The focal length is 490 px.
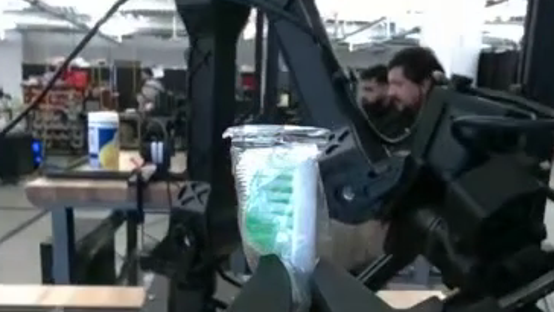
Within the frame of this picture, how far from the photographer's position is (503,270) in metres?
0.32

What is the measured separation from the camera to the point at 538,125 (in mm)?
338

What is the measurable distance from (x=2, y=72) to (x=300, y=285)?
17.950 ft

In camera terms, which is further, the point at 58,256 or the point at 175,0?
the point at 58,256

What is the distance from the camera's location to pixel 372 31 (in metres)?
4.78

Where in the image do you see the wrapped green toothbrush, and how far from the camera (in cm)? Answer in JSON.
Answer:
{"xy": [285, 254], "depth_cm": 10.1}

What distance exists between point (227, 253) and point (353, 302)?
1.478 ft

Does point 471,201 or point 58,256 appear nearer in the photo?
point 471,201

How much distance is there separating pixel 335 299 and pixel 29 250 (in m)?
3.83

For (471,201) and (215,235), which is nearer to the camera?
(471,201)

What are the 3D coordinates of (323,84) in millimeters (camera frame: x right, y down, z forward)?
(39, -61, 437)

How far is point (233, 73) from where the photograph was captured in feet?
1.67

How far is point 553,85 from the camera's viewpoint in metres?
0.52

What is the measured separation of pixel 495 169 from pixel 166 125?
1.43 m

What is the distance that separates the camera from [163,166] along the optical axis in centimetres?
162.7

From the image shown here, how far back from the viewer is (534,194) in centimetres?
30.8

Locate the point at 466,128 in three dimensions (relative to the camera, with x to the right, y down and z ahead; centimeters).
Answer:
(13.4, -1.9, 36.2)

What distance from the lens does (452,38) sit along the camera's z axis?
15.083ft
